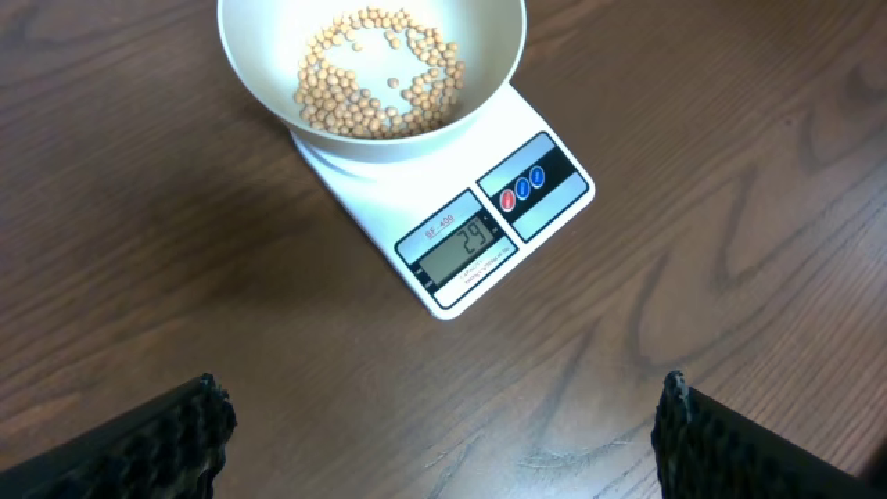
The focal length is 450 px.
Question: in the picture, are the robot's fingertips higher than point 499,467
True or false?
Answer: True.

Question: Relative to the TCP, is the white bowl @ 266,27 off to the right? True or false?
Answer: False.

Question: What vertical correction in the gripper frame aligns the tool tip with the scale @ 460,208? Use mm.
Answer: The up/down offset of the scale @ 460,208 from the tool axis, in gripper coordinates, is 37 mm down.

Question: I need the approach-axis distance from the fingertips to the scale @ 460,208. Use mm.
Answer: Along the tool axis, the scale @ 460,208 sits beyond the tool tip by 215 mm.

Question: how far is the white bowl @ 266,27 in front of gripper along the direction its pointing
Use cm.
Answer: The approach depth from the fingertips to the white bowl @ 266,27 is about 23.1 cm.

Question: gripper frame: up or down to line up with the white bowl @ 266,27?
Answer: In the gripper's own frame, the vertical direction toward the white bowl @ 266,27 is up.

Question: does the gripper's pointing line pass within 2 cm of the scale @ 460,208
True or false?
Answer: False.

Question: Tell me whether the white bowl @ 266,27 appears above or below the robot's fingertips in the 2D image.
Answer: The white bowl @ 266,27 appears above the robot's fingertips in the 2D image.

